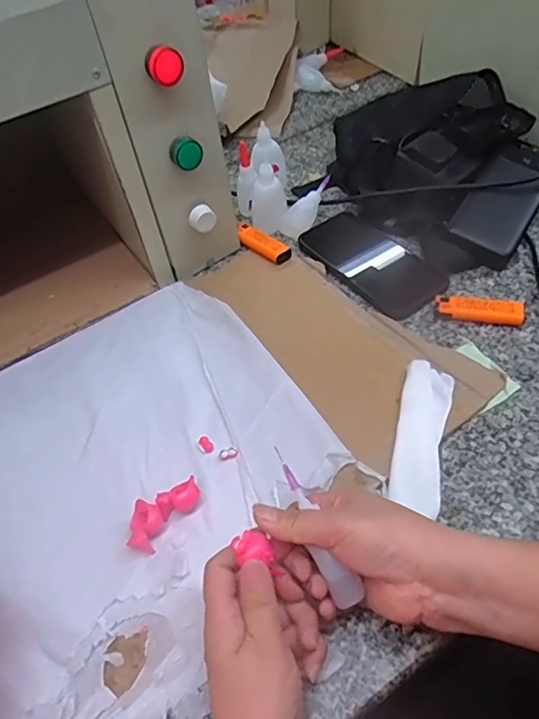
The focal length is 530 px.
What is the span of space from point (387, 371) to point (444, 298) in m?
0.106

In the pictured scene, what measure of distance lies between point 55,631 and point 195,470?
143 millimetres

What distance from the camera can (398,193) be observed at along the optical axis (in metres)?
0.601

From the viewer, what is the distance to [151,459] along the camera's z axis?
1.432 feet

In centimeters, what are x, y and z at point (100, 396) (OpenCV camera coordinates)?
(-15.2, 3.3, 48.0)

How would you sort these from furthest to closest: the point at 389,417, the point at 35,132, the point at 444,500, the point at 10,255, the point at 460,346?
the point at 10,255 > the point at 35,132 > the point at 460,346 > the point at 389,417 > the point at 444,500

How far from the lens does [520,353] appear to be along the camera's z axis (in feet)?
1.581

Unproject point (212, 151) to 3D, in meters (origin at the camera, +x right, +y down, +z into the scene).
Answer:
(-0.055, -0.201, 0.513)

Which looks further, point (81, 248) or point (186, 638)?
point (81, 248)

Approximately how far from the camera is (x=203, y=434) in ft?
1.447

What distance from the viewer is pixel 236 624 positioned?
0.978 ft

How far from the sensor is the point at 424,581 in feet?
0.980

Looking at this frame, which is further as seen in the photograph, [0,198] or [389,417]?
[0,198]

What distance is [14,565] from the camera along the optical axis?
0.381 meters

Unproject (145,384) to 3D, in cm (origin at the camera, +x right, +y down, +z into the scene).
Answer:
(-11.3, 2.2, 48.5)

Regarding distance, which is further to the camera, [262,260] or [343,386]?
[262,260]

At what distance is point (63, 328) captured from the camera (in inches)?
21.26

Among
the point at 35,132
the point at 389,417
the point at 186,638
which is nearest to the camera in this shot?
the point at 186,638

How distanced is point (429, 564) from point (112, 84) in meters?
0.421

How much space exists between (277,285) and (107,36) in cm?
26.4

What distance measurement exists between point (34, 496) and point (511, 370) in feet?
1.360

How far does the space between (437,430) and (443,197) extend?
292mm

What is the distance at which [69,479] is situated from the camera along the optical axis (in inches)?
16.89
